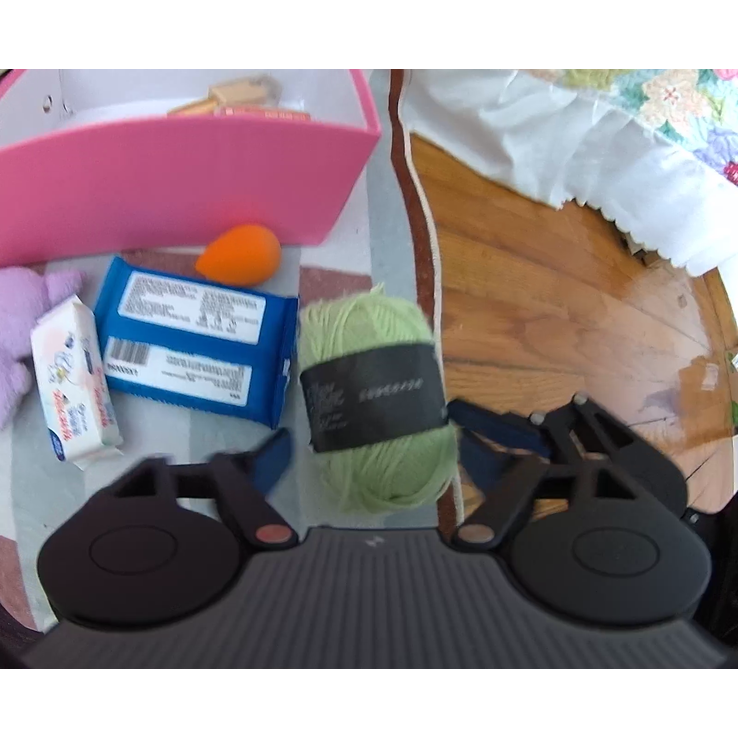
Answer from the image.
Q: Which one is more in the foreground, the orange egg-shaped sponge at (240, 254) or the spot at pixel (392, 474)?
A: spot at pixel (392, 474)
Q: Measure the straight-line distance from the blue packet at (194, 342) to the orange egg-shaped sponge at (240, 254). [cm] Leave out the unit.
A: 6
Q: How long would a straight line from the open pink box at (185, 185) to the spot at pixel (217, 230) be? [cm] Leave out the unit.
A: 5
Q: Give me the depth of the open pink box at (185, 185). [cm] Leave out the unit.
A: 15
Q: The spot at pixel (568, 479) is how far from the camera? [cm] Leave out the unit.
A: 8
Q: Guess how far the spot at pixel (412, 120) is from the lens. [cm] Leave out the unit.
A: 35
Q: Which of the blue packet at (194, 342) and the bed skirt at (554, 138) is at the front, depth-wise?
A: blue packet
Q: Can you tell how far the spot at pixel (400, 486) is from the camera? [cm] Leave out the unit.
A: 15
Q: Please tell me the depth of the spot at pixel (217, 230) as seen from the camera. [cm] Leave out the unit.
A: 20
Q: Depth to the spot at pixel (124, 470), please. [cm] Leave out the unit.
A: 15
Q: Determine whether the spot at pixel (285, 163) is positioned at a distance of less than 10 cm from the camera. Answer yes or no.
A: No
